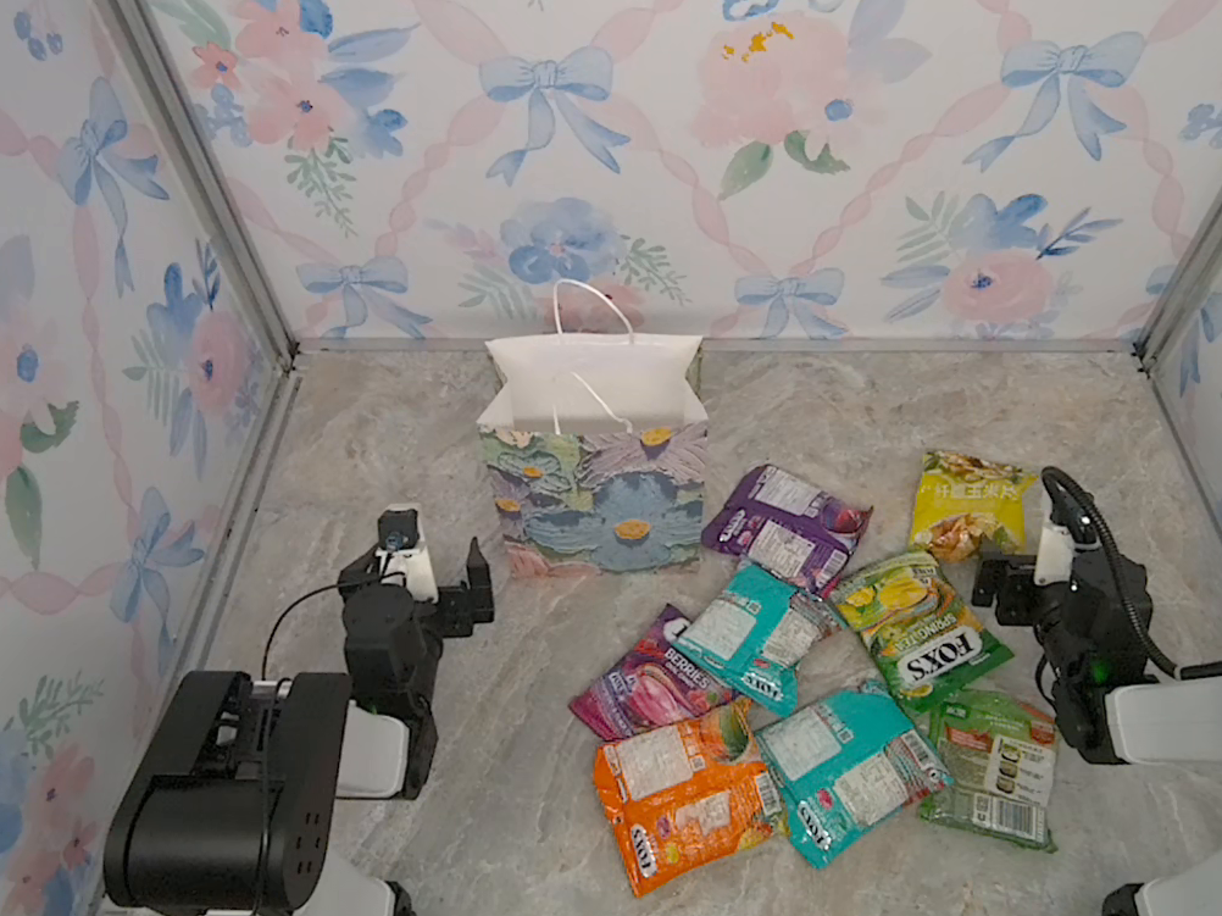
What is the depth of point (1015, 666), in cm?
93.8
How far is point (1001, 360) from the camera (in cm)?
122.2
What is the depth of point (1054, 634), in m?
0.804
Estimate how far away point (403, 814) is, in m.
0.849
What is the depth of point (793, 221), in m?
1.124
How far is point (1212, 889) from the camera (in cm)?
58.4
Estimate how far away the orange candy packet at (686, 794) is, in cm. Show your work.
Edges: (608, 824), (764, 764)
Physical size ≈ 15.1 cm
Apparent size = √((764 - 608)² + (824 - 764)²) = 167 px
Focal length ≈ 910 px
Depth = focal length × physical size / apparent size = 910 × 15.1 / 167 = 82.3 cm
